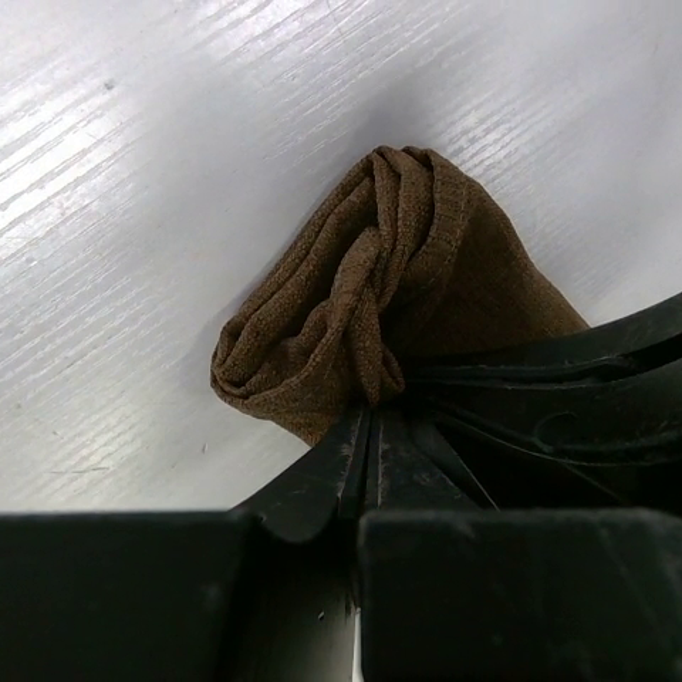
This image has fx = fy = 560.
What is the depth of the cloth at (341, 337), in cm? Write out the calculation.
Actual span ≈ 8.5 cm
Edge pixels: (242, 411), (506, 218)
Span in the image = sqrt((506 - 242)^2 + (411 - 218)^2) = 327 px
Depth = focal length * actual span / span in the image = 560 * 8.5 / 327 = 14.6 cm
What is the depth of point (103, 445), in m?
0.155
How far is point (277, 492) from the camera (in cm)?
8.5
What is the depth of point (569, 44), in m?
0.156
